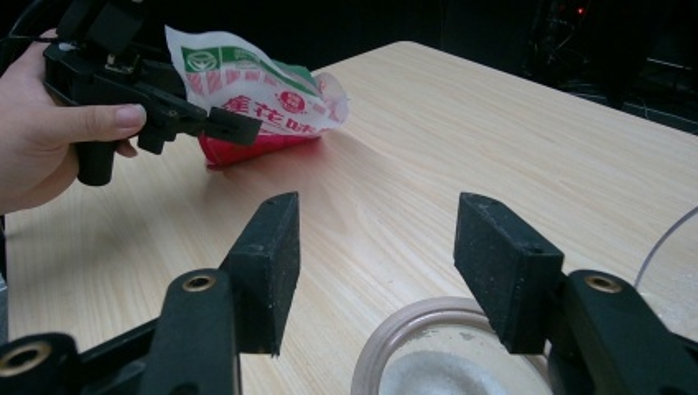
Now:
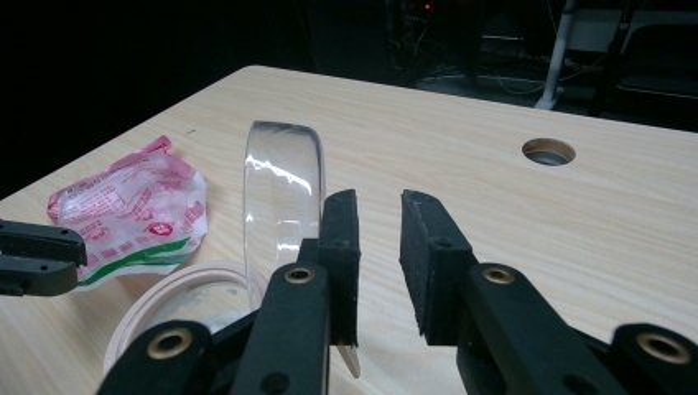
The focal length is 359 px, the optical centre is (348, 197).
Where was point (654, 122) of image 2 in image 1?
out of view
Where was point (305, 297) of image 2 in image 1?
on the gripper
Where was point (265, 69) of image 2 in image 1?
[425, 49]
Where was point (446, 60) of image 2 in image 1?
[585, 75]
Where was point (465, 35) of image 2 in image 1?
[621, 51]
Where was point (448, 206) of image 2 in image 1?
[690, 278]
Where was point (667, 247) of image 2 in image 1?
out of view
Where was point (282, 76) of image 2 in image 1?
[444, 60]
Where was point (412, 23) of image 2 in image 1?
[556, 27]
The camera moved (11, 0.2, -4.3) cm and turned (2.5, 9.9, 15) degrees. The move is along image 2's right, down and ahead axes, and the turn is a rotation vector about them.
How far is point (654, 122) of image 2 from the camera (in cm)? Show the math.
Match in image 1: out of view, so can't triangulate
Depth by eye ≈ 87.4 cm
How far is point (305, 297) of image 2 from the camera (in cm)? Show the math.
Match in image 1: it moves with the camera, so can't triangulate
Depth by eye ≈ 6.4 cm
